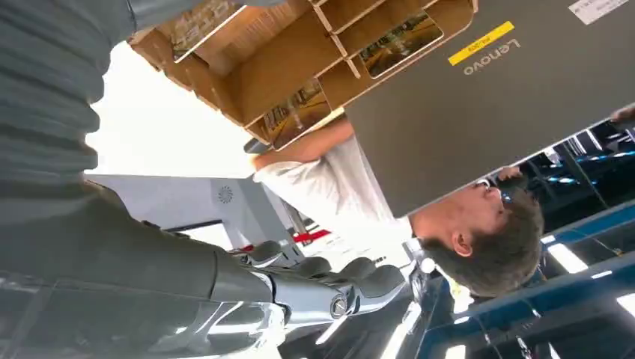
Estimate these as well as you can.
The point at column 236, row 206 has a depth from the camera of 1.68 m.
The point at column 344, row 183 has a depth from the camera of 0.68 m.
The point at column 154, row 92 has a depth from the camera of 0.39 m.
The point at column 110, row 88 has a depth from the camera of 0.35 m.
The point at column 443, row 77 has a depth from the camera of 0.39 m.
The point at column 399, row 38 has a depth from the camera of 0.23 m.
